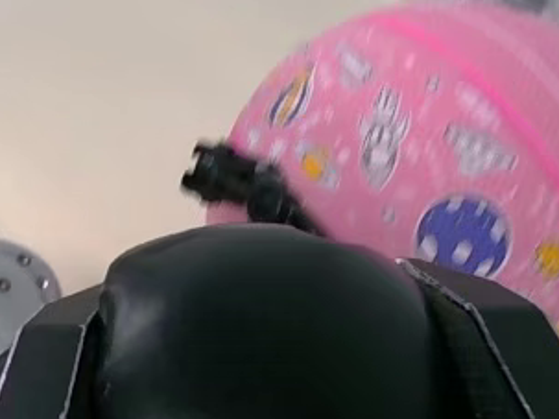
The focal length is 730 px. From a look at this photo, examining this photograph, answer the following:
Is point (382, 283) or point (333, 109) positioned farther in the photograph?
point (333, 109)

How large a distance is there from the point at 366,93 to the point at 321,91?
0.02 meters

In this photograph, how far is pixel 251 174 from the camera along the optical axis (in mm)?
223

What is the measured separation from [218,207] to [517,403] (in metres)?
0.17

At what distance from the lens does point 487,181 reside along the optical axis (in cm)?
22.3

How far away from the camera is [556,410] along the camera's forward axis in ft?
0.21

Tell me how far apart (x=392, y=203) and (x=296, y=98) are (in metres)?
0.06

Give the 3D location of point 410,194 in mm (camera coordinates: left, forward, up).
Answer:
(-39, 225, 4)

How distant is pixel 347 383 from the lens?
0.224ft

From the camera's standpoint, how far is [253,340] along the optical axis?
69 millimetres

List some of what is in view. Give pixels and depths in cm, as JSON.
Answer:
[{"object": "black handle", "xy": [270, 390], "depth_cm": 6.6}]

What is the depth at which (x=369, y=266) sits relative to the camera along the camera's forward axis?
0.08 metres

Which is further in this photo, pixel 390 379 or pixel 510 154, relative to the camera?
pixel 510 154

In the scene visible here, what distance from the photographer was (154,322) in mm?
70

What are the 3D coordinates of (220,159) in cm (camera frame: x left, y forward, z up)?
(1.9, 22.5, 1.5)

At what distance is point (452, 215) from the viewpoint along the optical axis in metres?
0.22

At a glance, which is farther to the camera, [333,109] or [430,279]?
[333,109]
